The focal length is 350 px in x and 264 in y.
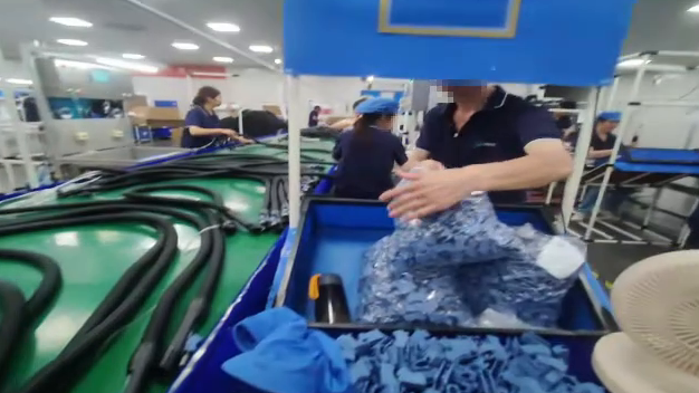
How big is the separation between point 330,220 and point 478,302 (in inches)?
19.26

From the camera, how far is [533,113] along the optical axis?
998mm

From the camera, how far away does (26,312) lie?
75.0cm

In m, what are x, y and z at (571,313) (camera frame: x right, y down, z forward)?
(0.468, 0.325, 0.721)

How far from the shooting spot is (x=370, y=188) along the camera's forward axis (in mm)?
2090

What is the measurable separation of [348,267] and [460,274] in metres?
0.311

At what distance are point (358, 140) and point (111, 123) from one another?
2.643 meters

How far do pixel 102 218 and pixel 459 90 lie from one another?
1581 mm

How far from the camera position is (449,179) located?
64.9 centimetres

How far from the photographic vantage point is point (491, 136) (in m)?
1.062

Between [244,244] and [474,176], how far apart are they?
857 mm

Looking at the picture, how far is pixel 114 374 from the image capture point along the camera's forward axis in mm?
582

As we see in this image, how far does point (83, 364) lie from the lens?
24.12 inches

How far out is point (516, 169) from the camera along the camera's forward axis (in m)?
0.681

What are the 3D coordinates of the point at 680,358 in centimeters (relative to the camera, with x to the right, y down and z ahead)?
(43.0, 27.7, 43.8)

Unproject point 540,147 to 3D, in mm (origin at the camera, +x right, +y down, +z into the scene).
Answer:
(457, -154, 811)

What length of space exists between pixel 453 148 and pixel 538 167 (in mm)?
504

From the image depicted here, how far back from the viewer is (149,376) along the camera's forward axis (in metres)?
0.574
